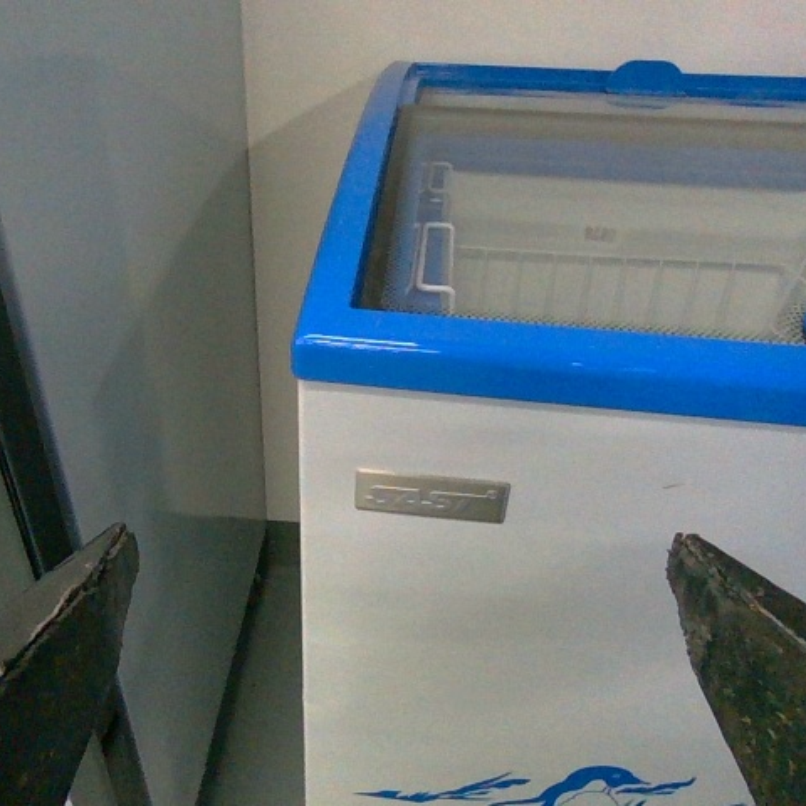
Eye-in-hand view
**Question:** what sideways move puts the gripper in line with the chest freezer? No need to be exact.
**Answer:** right 9 cm

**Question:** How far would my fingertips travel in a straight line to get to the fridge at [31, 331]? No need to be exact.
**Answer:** 32 cm

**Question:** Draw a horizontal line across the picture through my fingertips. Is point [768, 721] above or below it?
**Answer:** below

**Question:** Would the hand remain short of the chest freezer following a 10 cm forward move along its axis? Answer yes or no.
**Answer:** yes

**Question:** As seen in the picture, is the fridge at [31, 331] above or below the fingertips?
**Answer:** above

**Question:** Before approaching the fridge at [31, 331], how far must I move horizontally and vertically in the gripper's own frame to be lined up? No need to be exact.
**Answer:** left 18 cm, then down 7 cm

